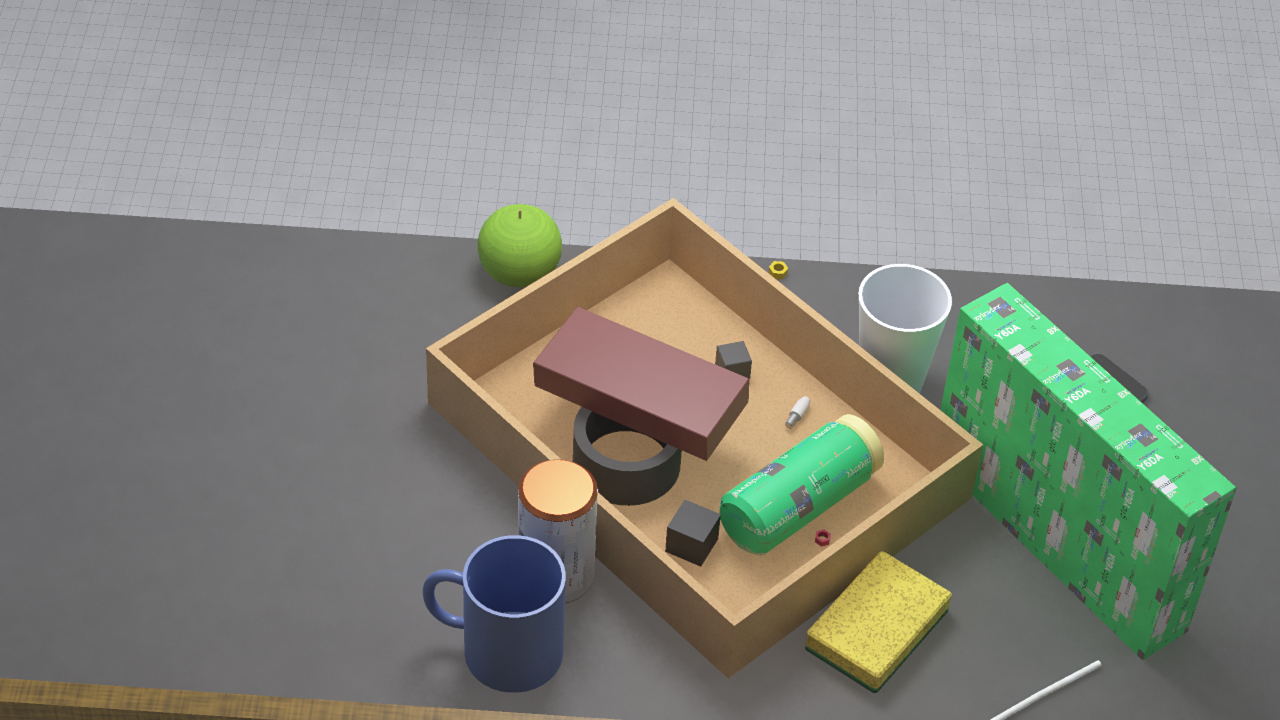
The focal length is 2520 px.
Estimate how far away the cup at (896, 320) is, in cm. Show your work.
Real size ≈ 9.7 cm
Opposite edges: (881, 363), (916, 266)
Apparent size = √((916 - 881)² + (363 - 266)²) = 103 px
Depth = focal length × real size / apparent size = 2520 × 9.7 / 103 = 237.3 cm
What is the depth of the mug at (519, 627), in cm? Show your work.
Real size ≈ 12.7 cm
Opposite edges: (475, 550), (549, 679)
Apparent size = √((549 - 475)² + (679 - 550)²) = 149 px
Depth = focal length × real size / apparent size = 2520 × 12.7 / 149 = 214.8 cm
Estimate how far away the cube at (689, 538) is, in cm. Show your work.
Real size ≈ 4.9 cm
Opposite edges: (681, 558), (703, 507)
Apparent size = √((703 - 681)² + (558 - 507)²) = 56 px
Depth = focal length × real size / apparent size = 2520 × 4.9 / 56 = 220.5 cm
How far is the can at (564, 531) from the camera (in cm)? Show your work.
Real size ≈ 6.4 cm
Opposite edges: (518, 531), (595, 531)
Apparent size = 595 - 518 = 77 px
Depth = focal length × real size / apparent size = 2520 × 6.4 / 77 = 209.5 cm
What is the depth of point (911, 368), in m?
2.28
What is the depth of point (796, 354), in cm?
234.7
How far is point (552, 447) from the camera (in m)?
2.27
